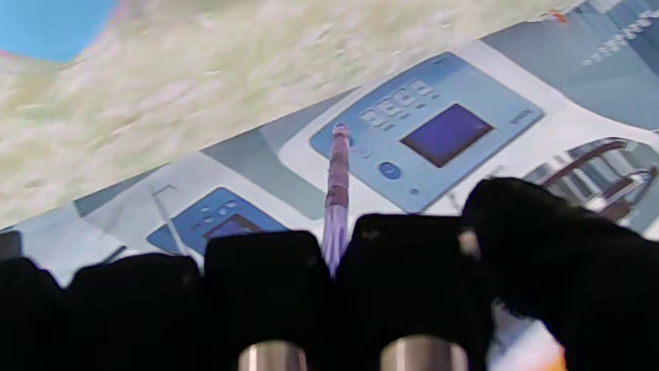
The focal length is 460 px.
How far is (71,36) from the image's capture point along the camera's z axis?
221 mm

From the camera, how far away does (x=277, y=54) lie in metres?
0.383

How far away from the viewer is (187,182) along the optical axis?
0.508 m

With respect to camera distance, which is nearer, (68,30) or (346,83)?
(68,30)

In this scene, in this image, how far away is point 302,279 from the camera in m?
0.067

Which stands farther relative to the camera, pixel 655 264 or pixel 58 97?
pixel 58 97

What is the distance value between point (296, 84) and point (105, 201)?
0.794 feet

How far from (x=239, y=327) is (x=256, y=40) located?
31.3 cm

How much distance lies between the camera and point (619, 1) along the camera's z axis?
1008 millimetres

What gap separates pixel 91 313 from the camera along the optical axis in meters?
0.061

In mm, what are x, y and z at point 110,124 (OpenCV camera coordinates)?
(-163, -45, 323)

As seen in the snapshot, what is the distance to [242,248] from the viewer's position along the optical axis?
0.071 metres

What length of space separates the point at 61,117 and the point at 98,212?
0.710 feet

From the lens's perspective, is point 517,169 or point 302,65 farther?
point 517,169

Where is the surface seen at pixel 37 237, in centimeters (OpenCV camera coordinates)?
(-30.1, 5.4, 43.9)

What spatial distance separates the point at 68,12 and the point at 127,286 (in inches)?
7.77

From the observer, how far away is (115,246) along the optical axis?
0.458 meters

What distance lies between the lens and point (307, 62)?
1.420ft

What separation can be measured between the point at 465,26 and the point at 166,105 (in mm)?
429

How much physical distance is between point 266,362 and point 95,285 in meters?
0.028

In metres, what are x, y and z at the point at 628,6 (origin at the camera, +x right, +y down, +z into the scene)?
(0.591, -0.359, 1.012)

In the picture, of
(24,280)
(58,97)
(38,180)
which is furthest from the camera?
(38,180)

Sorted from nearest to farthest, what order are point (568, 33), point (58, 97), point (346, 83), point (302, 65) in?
point (58, 97) < point (302, 65) < point (346, 83) < point (568, 33)
